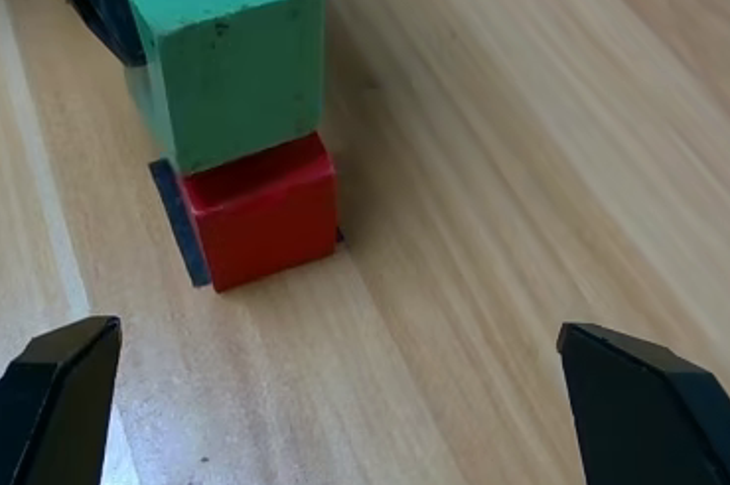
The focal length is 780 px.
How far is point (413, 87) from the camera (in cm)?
27.4
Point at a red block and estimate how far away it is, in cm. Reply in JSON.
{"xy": [265, 207], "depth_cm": 21.3}
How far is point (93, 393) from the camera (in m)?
0.113
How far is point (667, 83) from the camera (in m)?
0.264
